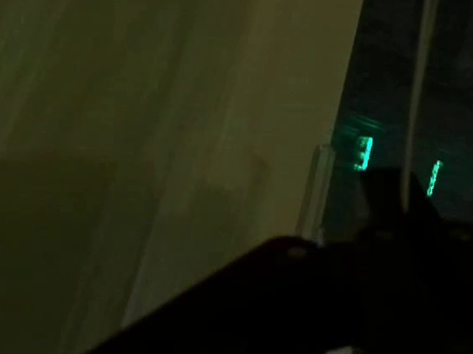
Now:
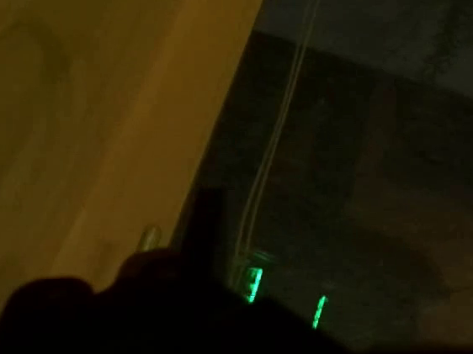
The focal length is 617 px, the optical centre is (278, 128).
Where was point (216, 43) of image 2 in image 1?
out of view
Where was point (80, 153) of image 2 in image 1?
[217, 62]
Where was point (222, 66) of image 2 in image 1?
out of view
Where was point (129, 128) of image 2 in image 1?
[269, 22]
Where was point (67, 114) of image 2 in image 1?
[195, 13]
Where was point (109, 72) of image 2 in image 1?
out of view
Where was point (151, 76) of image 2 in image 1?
out of view
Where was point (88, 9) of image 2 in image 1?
out of view
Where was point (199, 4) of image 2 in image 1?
out of view
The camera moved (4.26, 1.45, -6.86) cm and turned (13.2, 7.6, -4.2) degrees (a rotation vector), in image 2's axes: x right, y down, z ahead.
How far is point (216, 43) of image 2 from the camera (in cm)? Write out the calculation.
Same point in image 1: out of view, so can't triangulate
Estimated depth ~ 38.7 cm
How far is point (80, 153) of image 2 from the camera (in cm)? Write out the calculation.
Same point in image 1: (217, 62)
Lens distortion: small
Corrected for the turn = (217, 62) rotated by (-13.2, -7.6, 4.2) degrees = (132, 198)
Shift in x = 132 - 80 = 52 px
Pixels from centre = 132 - 278 = -146 px
Depth = (focal length * move right - pixels from centre * move ahead) / shift = (617 * 4.26 - (-146) * (-6.86)) / 52 = (2628.42 - 1001.56) / 52 = 1626.86 / 52 = 31.3 cm
